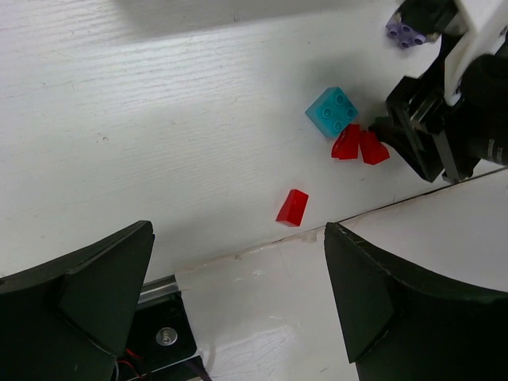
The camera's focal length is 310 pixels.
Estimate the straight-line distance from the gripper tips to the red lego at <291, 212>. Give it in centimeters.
14.7 centimetres
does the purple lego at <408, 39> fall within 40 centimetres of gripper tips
yes
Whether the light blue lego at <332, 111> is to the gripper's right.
yes
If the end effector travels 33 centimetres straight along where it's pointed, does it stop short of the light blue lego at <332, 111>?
no
